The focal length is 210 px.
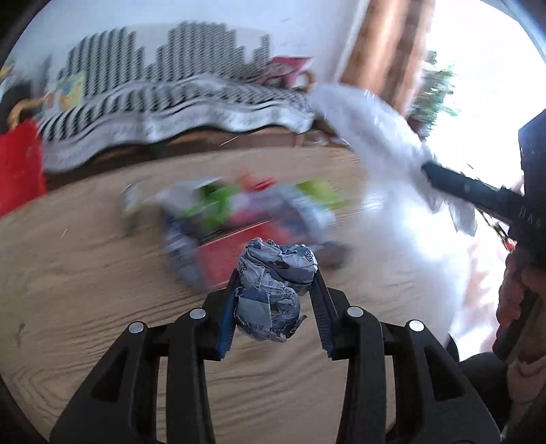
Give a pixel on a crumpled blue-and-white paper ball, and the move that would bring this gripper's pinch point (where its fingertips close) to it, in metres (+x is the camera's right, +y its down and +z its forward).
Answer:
[273, 283], offset (0.000, -0.005, -0.032)

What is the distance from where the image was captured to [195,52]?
941 mm

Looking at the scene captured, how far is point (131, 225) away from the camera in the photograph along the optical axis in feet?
0.79

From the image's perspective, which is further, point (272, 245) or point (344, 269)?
point (344, 269)

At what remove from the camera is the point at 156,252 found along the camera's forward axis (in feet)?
0.74

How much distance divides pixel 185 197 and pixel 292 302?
0.17 meters

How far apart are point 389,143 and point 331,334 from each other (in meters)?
0.11

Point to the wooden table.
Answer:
(86, 279)

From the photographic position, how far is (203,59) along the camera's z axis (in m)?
0.99

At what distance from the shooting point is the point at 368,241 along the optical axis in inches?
12.48

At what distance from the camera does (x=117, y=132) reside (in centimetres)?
60.4

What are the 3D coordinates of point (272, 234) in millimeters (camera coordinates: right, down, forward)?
(-2, 13, 237)

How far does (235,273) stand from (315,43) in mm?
2239

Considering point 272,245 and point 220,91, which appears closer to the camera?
point 272,245

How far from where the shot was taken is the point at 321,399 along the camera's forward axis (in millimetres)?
143

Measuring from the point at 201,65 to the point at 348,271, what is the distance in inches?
55.64

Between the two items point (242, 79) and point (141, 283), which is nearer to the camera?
point (141, 283)

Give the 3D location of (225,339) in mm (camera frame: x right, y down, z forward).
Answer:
(-19, 46, 73)

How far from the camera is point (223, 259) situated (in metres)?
0.20
